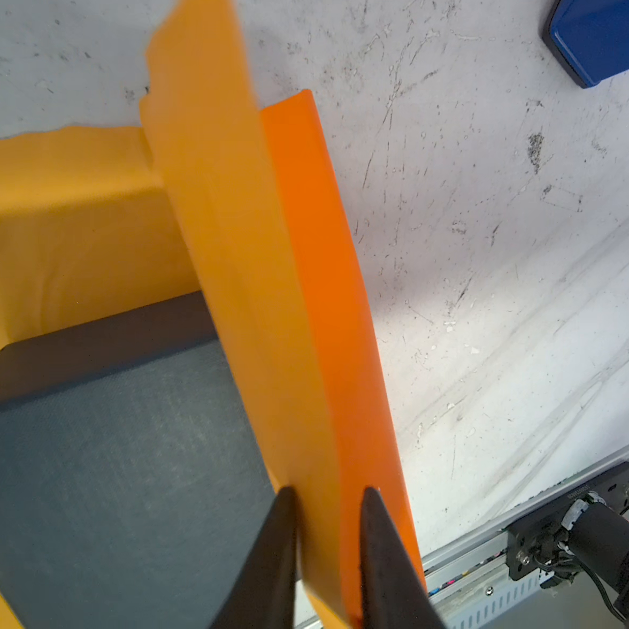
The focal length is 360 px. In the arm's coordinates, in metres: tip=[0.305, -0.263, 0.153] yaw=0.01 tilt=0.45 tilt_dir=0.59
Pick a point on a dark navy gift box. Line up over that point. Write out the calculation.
Dark navy gift box: at (93, 459)
Where the gripper would land: (241, 344)
Offset right in the image ≈ -0.063 m
Offset up in the image ≈ -0.006 m
Image right, in the arm's axes = (cos(yaw), sin(yaw)) = (cos(0.01), sin(0.01)) = (1.000, 0.010)
Image up, in the arm's axes = (-sin(yaw), cos(yaw)) = (-0.010, 1.000)
Move = offset right × image right + offset up × image up = -0.063 × (1.000, 0.010) + (-0.006) × (-0.010, 1.000) = (-0.063, -0.007) m
Goal = tip + move = (0.305, -0.263) + (-0.063, -0.007) = (0.242, -0.270) m
Distance to move = √((-0.063)² + (-0.007)²) = 0.063 m
Lined up to begin with (within 0.02 m)? 0.063 ≥ 0.02, so no
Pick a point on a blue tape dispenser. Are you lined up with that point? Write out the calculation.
Blue tape dispenser: at (621, 31)
Where the gripper would land: (241, 344)
Offset right in the image ≈ 0.228 m
Offset up in the image ≈ 0.172 m
Image right, in the arm's axes = (cos(yaw), sin(yaw)) = (cos(0.01), sin(0.01)) = (1.000, 0.010)
Image up, in the arm's axes = (-sin(yaw), cos(yaw)) = (-0.010, 1.000)
Move = offset right × image right + offset up × image up = 0.228 × (1.000, 0.010) + 0.172 × (-0.010, 1.000) = (0.226, 0.174) m
Goal = tip + move = (0.305, -0.263) + (0.226, 0.174) = (0.531, -0.089) m
Distance to move = √(0.226² + 0.174²) = 0.285 m
Lined up (within 0.02 m)? 0.285 ≥ 0.02, so no
